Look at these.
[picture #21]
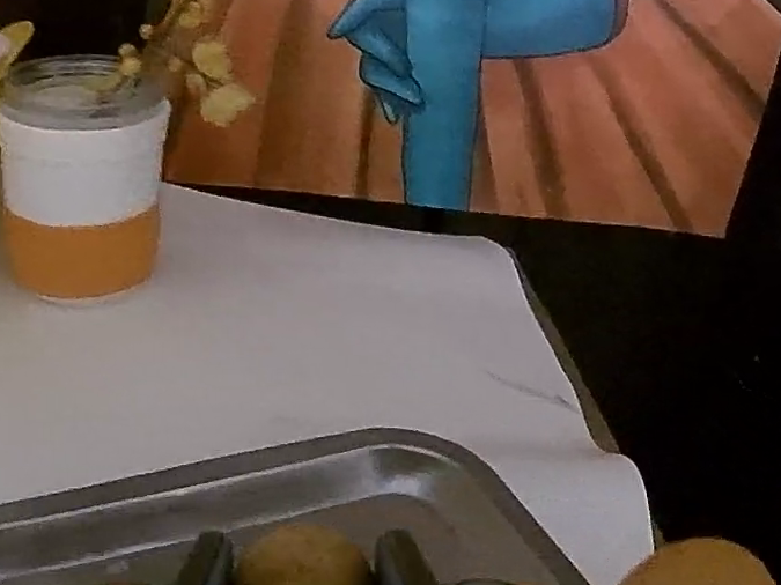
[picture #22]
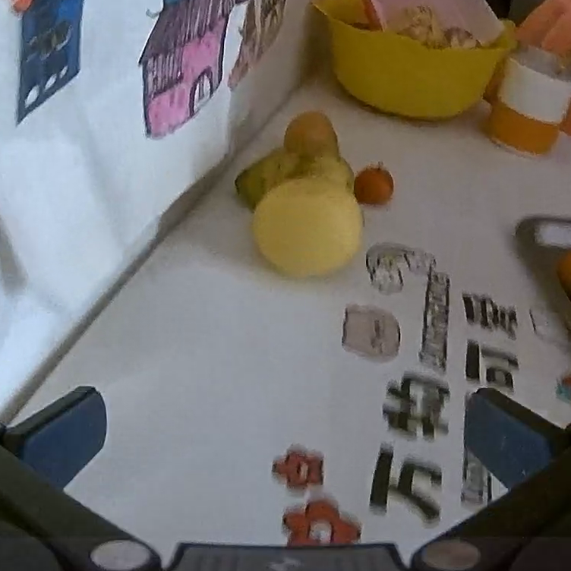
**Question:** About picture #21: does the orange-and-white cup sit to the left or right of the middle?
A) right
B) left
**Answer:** B

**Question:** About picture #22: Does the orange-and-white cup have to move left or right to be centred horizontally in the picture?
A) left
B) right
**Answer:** A

